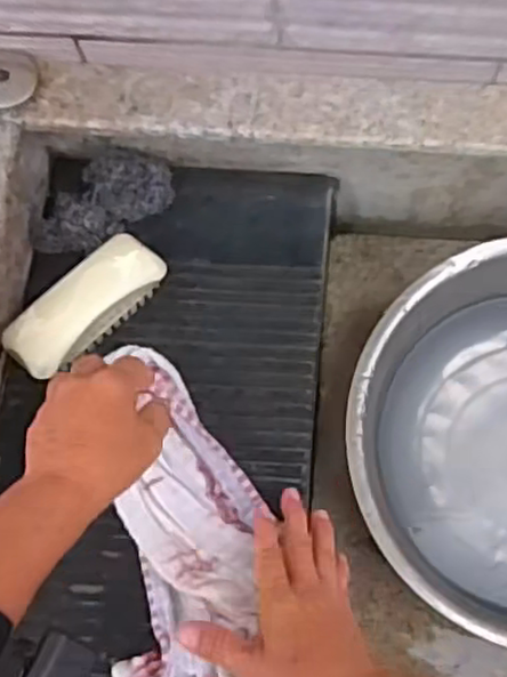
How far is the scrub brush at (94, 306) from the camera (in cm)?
58.7
